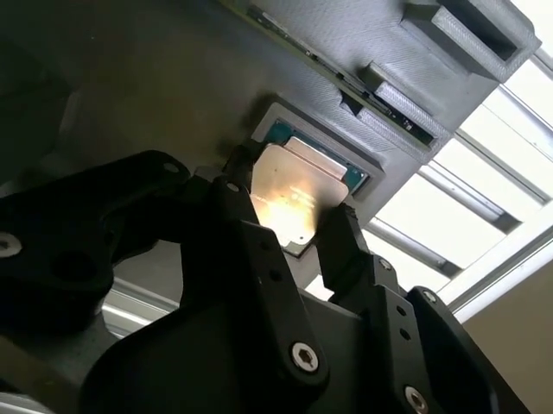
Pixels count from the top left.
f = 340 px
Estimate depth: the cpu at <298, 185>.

14.1 cm

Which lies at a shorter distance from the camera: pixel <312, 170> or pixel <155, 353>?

pixel <155, 353>

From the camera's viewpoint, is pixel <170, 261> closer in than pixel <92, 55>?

no

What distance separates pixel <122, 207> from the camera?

8.8 cm

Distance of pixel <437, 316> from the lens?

10.2 cm

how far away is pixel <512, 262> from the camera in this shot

19.8 cm

